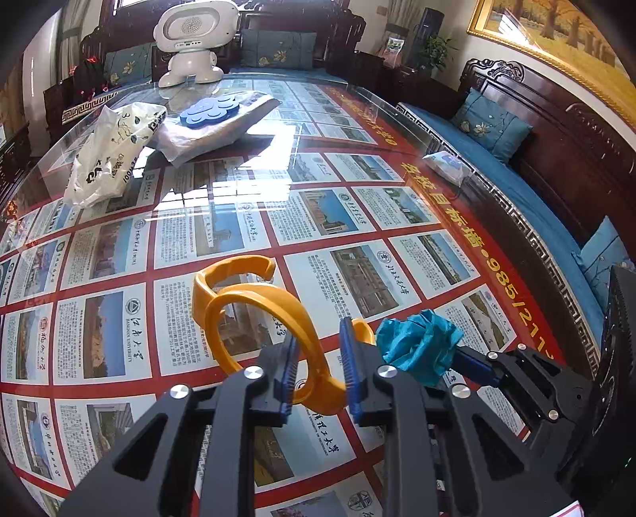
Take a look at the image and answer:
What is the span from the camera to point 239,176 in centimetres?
24.4

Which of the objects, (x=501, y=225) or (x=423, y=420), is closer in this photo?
(x=423, y=420)

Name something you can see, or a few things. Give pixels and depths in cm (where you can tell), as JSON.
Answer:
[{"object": "white robot toy", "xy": [190, 40]}, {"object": "ball", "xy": [417, 346], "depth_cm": 12.6}, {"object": "white printed plastic bag", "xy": [107, 155]}, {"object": "small white packet", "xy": [445, 167], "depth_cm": 35.4}]

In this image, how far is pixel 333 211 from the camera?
0.238 m

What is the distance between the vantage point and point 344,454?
4.41 inches

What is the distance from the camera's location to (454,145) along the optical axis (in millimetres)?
848

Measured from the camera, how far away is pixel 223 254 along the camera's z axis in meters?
0.180

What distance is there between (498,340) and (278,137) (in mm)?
379

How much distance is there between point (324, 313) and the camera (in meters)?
0.169

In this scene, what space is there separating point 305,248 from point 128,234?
16.3cm

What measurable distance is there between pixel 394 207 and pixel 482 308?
0.488 feet

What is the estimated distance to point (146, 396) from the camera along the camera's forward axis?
104mm

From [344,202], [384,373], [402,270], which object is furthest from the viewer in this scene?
[344,202]

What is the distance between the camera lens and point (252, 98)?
0.295m

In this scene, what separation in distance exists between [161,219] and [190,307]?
9.8 cm

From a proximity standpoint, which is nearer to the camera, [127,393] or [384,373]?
[384,373]

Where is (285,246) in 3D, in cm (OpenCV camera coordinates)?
(-2.8, -1.6, 19.8)

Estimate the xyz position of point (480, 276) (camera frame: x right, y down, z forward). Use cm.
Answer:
(18.1, 1.3, 23.2)
